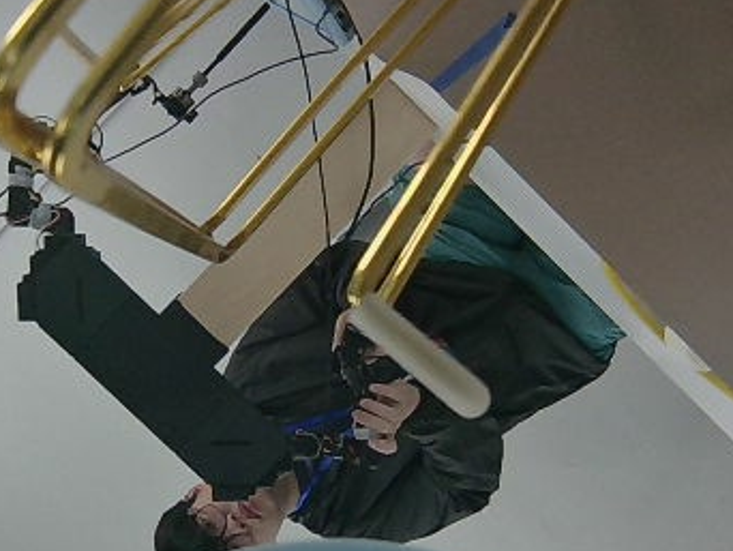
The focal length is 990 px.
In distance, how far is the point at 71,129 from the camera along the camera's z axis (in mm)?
125

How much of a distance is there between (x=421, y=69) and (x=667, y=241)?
204mm

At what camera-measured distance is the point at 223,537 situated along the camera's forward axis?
1.700 metres

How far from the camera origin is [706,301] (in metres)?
0.604

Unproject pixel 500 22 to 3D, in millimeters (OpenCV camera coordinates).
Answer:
(64, -122, 502)

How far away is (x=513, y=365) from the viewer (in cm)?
165.2

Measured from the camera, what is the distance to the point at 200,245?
277 mm

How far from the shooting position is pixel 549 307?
64.23 inches

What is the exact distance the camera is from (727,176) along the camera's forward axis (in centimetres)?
44.4

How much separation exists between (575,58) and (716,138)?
0.257 feet

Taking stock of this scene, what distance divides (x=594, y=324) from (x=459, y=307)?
212mm

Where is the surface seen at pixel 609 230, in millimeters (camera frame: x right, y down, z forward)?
(151, -27, 646)

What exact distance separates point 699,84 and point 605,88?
0.246ft

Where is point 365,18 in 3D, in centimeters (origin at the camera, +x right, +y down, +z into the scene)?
(-0.2, -17.1, 68.0)

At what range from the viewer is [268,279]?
128.4 cm

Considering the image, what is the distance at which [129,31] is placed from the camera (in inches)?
4.83
